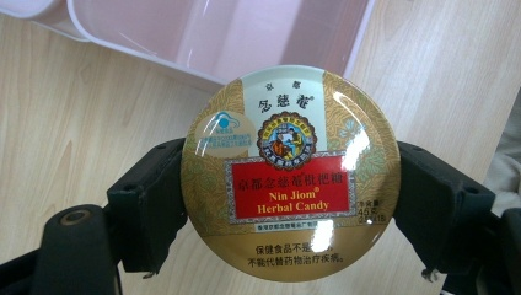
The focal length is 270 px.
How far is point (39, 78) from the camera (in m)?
0.285
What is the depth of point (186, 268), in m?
0.277
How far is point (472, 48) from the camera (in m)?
0.241
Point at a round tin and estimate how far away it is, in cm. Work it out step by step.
Position in the image: (290, 172)
Edges: (182, 173), (399, 173)
Apparent span = 399 - 182 = 217 px
Physical span ~ 6.8 cm
Distance from the camera = focal length * physical span / apparent span = 270 * 6.8 / 217 = 8.5 cm
